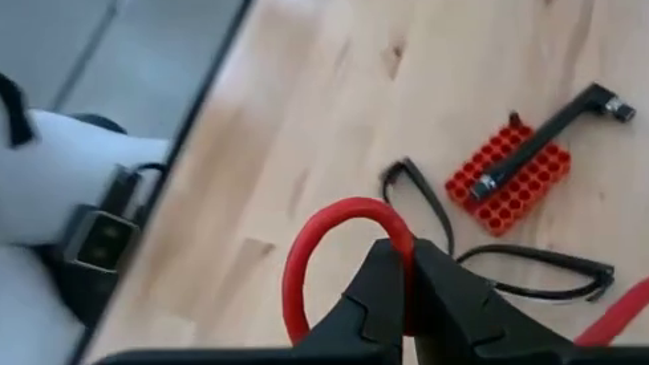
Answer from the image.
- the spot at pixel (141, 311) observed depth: 0.35 m
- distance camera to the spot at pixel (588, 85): 0.26 m
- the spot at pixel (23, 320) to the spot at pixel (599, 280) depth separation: 0.42 m
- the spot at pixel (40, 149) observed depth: 0.70 m
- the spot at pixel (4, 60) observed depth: 2.32 m
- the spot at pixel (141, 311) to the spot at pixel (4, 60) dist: 2.56 m
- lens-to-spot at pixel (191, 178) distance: 0.39 m
